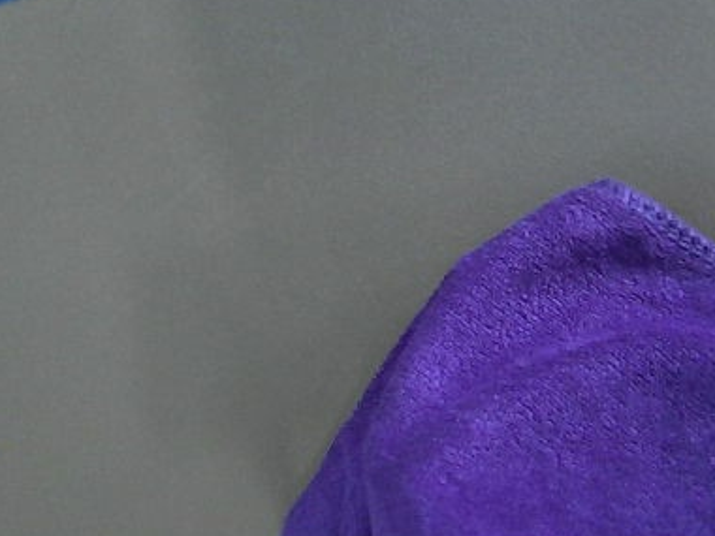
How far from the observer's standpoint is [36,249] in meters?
0.243

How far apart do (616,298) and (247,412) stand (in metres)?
0.100

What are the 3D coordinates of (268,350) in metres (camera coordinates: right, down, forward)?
(-0.023, 0.022, 0.229)

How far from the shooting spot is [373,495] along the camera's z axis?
175 mm

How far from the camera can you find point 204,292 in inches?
9.17

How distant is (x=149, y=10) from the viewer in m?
0.236

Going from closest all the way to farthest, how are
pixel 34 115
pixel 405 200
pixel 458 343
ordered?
pixel 458 343
pixel 405 200
pixel 34 115

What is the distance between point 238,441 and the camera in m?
0.231

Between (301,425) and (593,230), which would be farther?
(301,425)

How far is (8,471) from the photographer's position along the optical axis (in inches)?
9.63

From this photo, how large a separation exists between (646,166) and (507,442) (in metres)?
0.080

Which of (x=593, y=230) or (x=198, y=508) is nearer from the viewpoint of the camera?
(x=593, y=230)

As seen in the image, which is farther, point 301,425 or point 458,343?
point 301,425

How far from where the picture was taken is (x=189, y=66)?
0.767 ft

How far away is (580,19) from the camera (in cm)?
21.3

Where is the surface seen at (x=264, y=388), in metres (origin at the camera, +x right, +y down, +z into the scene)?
(-0.024, 0.032, 0.229)

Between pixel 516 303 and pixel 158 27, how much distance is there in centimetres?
11.8

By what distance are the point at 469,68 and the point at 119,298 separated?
0.359ft

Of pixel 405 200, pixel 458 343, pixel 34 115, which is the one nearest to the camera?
pixel 458 343

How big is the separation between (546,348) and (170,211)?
0.347 ft

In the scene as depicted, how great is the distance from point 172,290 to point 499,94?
0.099m

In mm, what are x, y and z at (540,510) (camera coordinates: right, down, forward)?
(36, 48, 169)

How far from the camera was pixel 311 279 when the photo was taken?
227 millimetres
